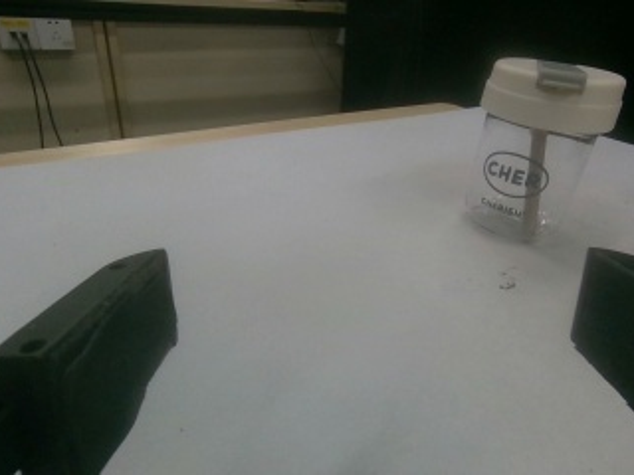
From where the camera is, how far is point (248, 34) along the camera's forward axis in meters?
1.55

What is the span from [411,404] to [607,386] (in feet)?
0.32

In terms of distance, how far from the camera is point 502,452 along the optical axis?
164mm

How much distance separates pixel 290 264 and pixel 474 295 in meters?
0.11

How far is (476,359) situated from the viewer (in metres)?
0.21

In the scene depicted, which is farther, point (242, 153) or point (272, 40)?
point (272, 40)

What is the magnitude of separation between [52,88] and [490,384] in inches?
56.45

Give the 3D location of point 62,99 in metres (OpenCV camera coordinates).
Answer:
(-0.746, -0.404, 1.277)

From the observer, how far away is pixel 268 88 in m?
1.71

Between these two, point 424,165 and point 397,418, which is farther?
point 424,165

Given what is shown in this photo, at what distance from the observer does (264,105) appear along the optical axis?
1.74 metres

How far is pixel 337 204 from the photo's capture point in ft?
1.11

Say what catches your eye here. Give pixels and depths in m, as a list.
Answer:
- cream lid [553, 94]: 0.250 m
- jar [535, 149]: 0.269 m

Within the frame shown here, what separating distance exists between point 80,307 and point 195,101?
1616 millimetres

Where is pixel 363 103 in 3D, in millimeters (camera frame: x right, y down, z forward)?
(181, -517, 1659)

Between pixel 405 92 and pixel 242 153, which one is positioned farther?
pixel 405 92

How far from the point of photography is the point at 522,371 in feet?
0.66

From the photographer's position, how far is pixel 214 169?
1.249 ft
